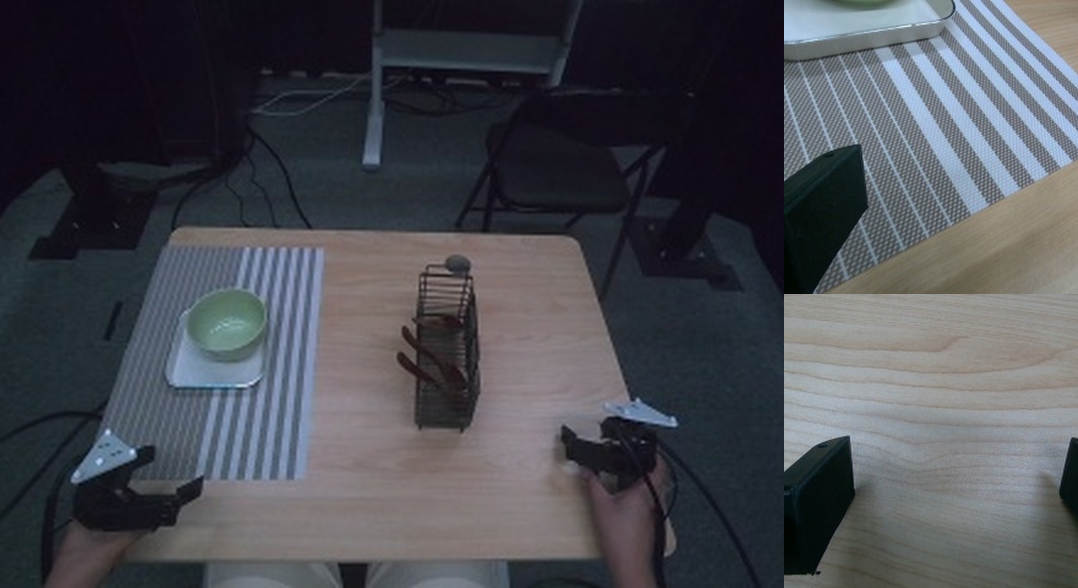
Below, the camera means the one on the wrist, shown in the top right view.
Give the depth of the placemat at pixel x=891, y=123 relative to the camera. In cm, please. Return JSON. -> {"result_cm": 16.6}
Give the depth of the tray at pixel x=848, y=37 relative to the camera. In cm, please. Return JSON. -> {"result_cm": 18.2}
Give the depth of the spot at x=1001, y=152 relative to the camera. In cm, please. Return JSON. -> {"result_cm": 16.1}
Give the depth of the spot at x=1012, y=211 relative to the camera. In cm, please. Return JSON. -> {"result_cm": 14.0}
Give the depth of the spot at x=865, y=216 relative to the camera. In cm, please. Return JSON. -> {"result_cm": 13.3}
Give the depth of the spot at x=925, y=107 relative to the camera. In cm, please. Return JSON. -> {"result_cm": 17.6}
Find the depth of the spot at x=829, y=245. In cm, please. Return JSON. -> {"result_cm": 7.6}
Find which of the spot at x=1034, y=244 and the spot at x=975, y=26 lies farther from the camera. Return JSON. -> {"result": "spot at x=975, y=26"}
